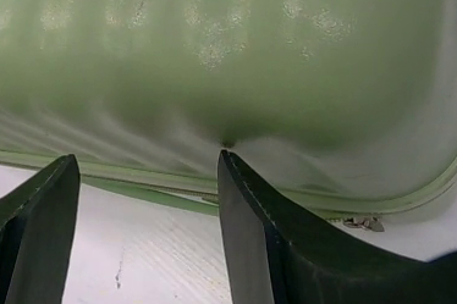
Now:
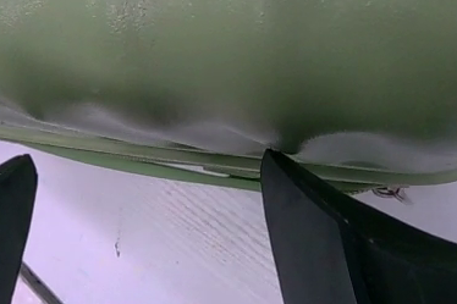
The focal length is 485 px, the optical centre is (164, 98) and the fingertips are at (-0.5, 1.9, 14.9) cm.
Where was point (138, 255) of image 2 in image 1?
[138, 288]
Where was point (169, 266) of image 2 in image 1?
[167, 299]
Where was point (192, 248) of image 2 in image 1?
[190, 283]
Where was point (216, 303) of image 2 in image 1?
out of view
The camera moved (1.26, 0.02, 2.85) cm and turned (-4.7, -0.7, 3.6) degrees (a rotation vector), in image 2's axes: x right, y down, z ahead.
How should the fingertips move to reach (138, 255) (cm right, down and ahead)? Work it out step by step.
Match in image 1: (138, 288)
Lens distortion: small
With the camera's turn undone = (138, 288) rotated by (4.7, 0.7, -3.6) degrees = (155, 244)
Parallax in x = 155 - 138 = 17 px
Pixels from centre = 155 - 164 = -9 px
Depth = (focal length · move right - pixels from centre · move ahead) / parallax = (485 · 1.26 - (-9) · 2.85) / 17 = (611.1 - (-25.65)) / 17 = 636.75 / 17 = 37.5 cm
Right of the camera = (x - centre x) · depth / focal length = (138 - 164) · 37.5 / 485 = -2.0 cm
Down from the camera = (y - centre y) · depth / focal length = (255 - 98) · 37.5 / 485 = 12.1 cm
Offset = (right, down, depth) - fingertips = (-2.0, 12.1, 37.5) - (-0.5, 1.9, 14.9) = (-1.5, 10.2, 22.6) cm
Between the fingers? no
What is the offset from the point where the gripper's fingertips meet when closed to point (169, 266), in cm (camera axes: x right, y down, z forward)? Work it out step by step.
Match in image 1: (167, 299)
Lens distortion: small
With the camera's turn undone = (167, 299) rotated by (4.7, 0.7, -3.6) degrees = (184, 253)
Parallax in x = 184 - 169 = 15 px
Pixels from centre = 184 - 164 = 20 px
Depth = (focal length · move right - pixels from centre · move ahead) / parallax = (485 · 1.26 - 20 · 2.85) / 15 = (611.1 - 57) / 15 = 554.1 / 15 = 36.9 cm
Right of the camera = (x - centre x) · depth / focal length = (169 - 164) · 36.9 / 485 = 0.4 cm
Down from the camera = (y - centre y) · depth / focal length = (266 - 98) · 36.9 / 485 = 12.8 cm
Offset = (right, down, depth) - fingertips = (0.4, 12.8, 36.9) - (-0.5, 1.9, 14.9) = (0.9, 10.9, 22.0) cm
Between the fingers? no
